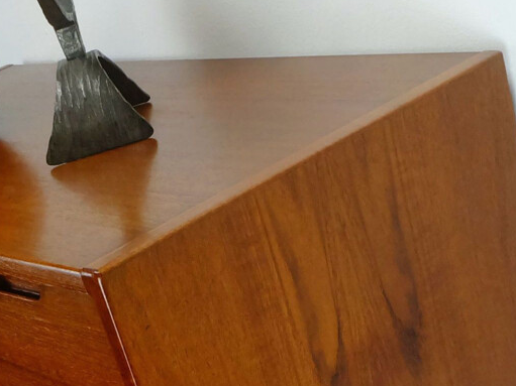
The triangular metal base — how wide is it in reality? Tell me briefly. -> The triangular metal base: about 0.3 feet.
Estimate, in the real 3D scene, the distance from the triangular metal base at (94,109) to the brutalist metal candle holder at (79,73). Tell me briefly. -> About 0.1 feet.
